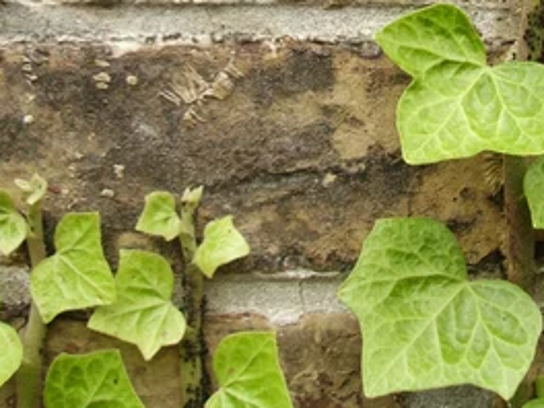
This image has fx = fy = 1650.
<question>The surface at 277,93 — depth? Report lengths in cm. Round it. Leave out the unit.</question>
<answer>55</answer>
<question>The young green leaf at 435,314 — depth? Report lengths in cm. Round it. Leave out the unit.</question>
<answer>54</answer>
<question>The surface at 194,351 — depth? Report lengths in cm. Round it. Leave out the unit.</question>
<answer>55</answer>
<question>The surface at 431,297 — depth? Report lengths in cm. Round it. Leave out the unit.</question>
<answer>54</answer>
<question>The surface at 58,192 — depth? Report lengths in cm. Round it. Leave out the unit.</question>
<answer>55</answer>
